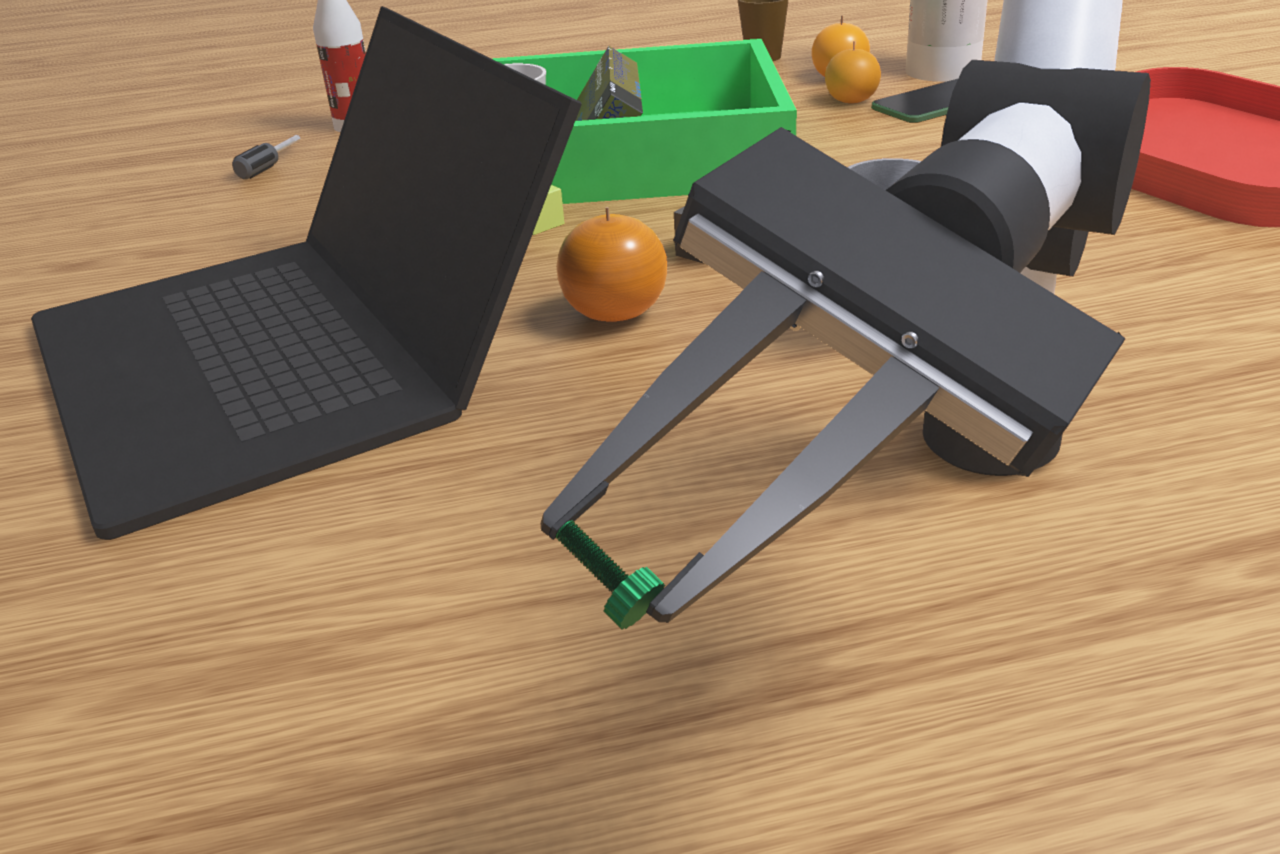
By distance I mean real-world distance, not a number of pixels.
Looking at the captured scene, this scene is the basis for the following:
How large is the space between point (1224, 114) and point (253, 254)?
0.983 metres

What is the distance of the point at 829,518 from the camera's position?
64.8cm

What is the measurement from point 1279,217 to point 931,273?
2.412 feet

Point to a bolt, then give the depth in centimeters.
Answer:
(622,587), 25.1 centimeters

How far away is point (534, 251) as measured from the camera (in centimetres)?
99.0

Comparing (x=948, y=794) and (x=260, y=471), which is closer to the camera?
(x=948, y=794)

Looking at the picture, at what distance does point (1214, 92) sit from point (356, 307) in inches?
36.36

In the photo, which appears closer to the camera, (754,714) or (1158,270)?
(754,714)

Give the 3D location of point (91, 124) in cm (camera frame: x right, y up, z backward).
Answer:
(-68.1, 37.6, -139.7)

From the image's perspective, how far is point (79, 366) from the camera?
83.5 cm

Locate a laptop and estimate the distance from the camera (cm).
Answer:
(323, 306), 89.3 cm

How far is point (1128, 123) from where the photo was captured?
1.375ft

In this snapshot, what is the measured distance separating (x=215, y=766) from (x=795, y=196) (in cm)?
37.3

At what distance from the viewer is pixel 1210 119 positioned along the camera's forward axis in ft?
3.797

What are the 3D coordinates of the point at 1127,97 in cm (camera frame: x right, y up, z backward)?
(18.3, 12.4, -42.3)

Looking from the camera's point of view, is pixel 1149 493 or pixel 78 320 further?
pixel 78 320

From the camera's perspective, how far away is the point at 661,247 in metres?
0.846

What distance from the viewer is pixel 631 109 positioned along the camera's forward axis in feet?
3.492

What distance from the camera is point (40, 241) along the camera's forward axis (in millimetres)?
1081
